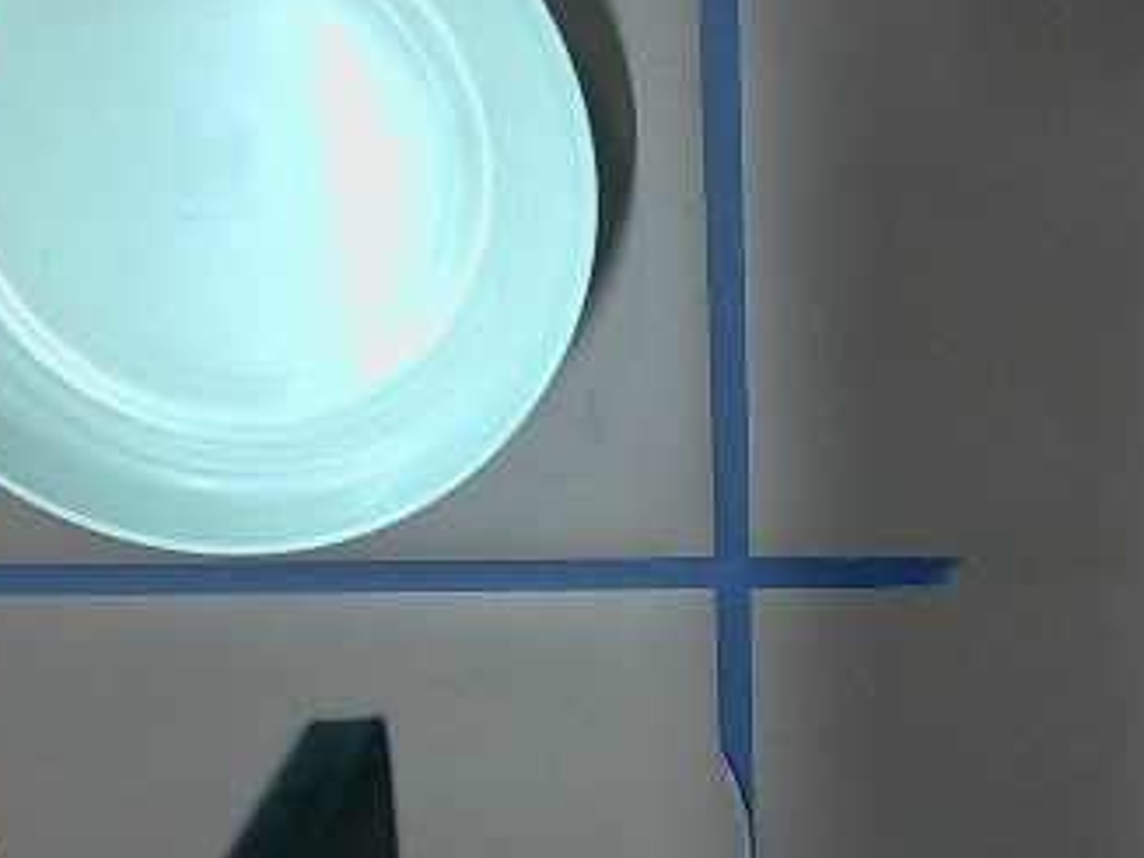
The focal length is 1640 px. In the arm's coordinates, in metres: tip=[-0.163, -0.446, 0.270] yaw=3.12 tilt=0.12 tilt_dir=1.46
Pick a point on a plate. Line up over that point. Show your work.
Plate: pixel (194, 152)
Spot straight below the gripper: (841, 159)
Gap right in the image ≈ -0.164 m
Gap up in the image ≈ 0.005 m
Image right, in the arm's axes = (cos(yaw), sin(yaw)) = (cos(3.12), sin(3.12)) = (-1.000, 0.022)
Image up, in the arm's axes = (-sin(yaw), cos(yaw)) = (-0.022, -1.000)
Move = gap right * image right + gap up * image up = -0.164 * (-1.000, 0.022) + 0.005 * (-0.022, -1.000) = (0.164, -0.009) m
New position = tip + move = (-0.163, -0.446) + (0.164, -0.009) = (0.001, -0.455) m
Length of the move = sqrt(0.164^2 + (-0.009)^2) = 0.164 m
Lined up to begin with (within 0.02 m)? 0.164 >= 0.02, so no
